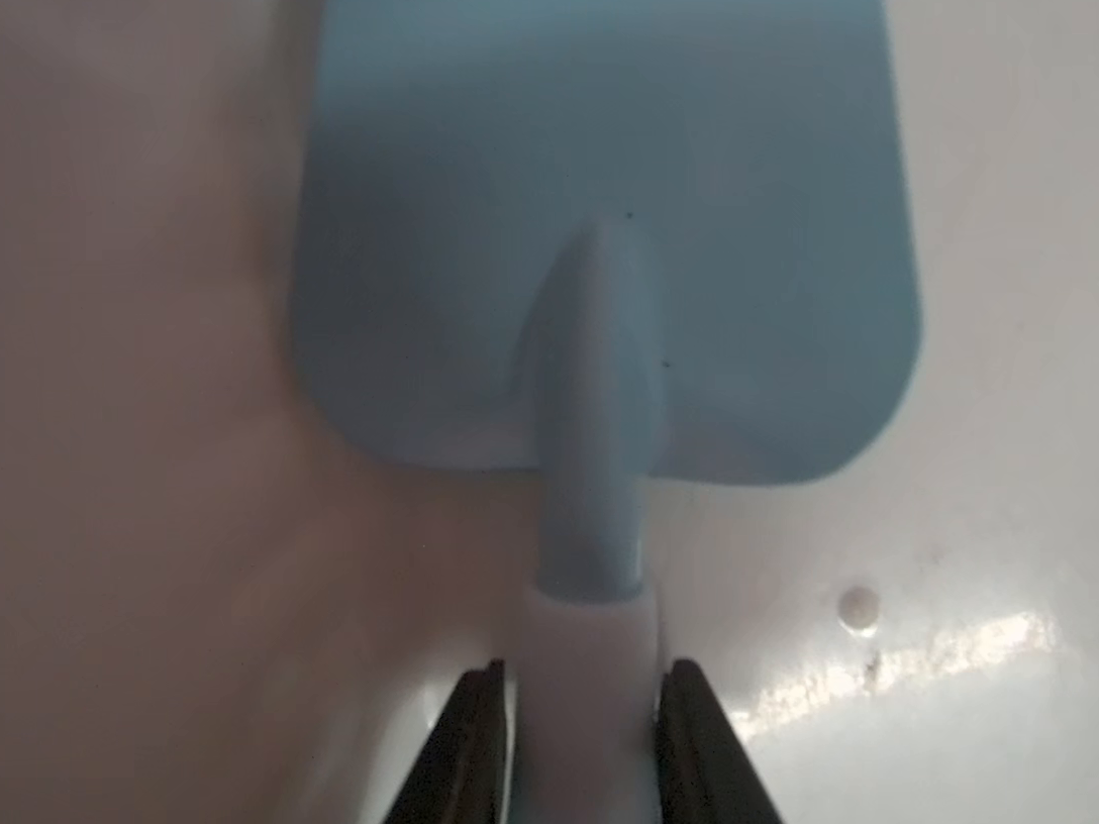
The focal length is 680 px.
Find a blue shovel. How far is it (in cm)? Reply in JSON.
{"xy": [604, 132], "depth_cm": 9.0}
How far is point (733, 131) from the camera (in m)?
0.090
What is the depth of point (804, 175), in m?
0.090
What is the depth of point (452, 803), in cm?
6.9
